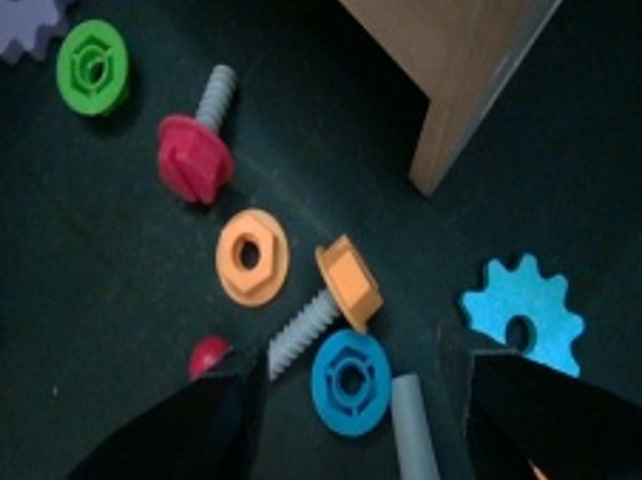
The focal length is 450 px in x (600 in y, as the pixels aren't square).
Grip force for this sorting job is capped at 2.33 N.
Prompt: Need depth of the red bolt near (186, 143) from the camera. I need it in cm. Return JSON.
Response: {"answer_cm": 15.3}

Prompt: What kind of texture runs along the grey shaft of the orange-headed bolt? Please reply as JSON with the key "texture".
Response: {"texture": "spiral ridges"}

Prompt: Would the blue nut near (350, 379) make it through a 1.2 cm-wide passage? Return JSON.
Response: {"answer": false}

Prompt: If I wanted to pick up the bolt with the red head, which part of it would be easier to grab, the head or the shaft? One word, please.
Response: Shaft

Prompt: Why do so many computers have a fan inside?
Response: The fan moves air to carry heat away from parts such as the processor.

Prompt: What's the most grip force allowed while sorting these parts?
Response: 2.33 N

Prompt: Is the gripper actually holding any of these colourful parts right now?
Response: No, its dark fingers look open and don't appear to be gripping anything.

